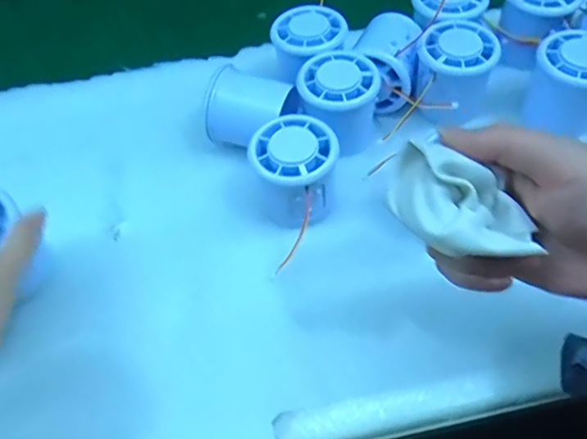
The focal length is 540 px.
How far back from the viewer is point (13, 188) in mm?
419

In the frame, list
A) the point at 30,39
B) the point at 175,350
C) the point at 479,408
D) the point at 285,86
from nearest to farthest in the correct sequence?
the point at 479,408 < the point at 175,350 < the point at 285,86 < the point at 30,39

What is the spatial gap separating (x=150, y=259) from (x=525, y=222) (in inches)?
9.46

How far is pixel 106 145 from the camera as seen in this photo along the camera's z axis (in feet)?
1.460

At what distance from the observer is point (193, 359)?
0.330 m

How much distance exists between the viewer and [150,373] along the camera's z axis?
1.075 feet

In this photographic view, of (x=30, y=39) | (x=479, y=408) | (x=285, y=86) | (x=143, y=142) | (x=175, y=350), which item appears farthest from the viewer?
(x=30, y=39)

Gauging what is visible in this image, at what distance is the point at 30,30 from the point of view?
2.419 ft

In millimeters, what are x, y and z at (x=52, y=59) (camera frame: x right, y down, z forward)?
(-341, -226, 764)

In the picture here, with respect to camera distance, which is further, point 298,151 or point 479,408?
point 298,151

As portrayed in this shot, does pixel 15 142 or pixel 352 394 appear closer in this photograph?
pixel 352 394

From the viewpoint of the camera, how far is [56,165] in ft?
1.418

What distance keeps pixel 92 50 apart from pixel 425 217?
69.5 cm

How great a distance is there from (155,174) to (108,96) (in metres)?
0.109

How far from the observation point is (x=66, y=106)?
465 millimetres

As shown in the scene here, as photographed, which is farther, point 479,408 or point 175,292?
point 175,292

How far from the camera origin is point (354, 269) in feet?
1.136

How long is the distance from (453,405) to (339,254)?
0.111m

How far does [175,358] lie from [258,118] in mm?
169

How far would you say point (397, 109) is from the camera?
41.0cm

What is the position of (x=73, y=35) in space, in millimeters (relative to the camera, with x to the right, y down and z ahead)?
(-308, -257, 757)

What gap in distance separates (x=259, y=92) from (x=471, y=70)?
5.78 inches

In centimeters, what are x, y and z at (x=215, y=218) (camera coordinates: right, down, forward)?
(-5.4, -0.1, 37.5)
